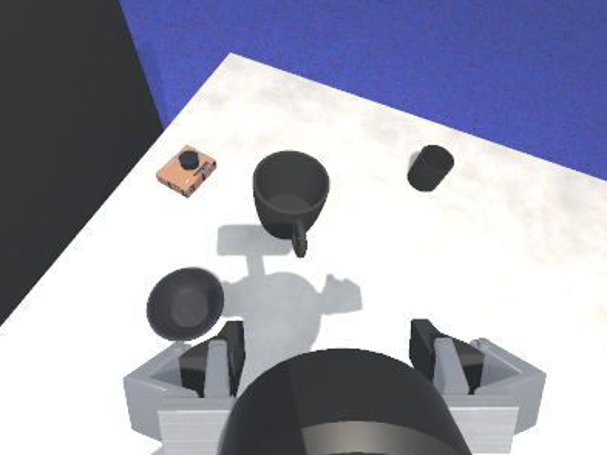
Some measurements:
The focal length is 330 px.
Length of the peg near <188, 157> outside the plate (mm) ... 14 mm
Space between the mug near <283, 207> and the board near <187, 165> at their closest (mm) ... 94 mm
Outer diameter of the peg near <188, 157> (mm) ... 28 mm
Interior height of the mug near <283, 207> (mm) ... 86 mm
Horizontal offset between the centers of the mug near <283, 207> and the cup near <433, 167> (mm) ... 244 mm
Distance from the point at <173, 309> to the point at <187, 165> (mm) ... 202 mm
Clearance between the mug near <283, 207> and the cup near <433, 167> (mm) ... 169 mm
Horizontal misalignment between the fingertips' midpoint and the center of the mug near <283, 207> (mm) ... 219 mm
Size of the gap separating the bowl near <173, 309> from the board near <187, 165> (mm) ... 122 mm
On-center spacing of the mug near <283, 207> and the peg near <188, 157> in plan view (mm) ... 165 mm
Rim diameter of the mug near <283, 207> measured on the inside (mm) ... 89 mm
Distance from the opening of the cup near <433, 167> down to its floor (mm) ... 55 mm
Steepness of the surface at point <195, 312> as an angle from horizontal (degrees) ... 0°
